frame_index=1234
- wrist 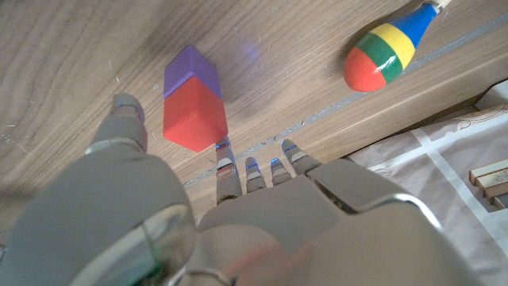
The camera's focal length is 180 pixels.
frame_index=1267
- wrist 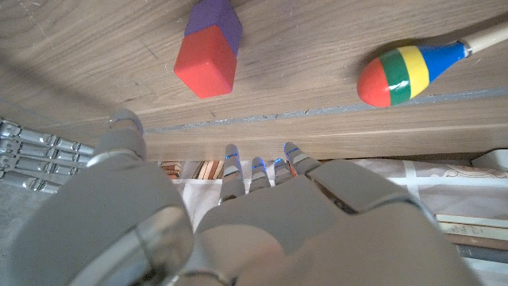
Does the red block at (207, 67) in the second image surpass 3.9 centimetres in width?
yes

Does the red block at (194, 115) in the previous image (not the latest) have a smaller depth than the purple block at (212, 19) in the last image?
yes

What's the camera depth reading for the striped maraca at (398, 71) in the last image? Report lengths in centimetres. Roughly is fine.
18 centimetres

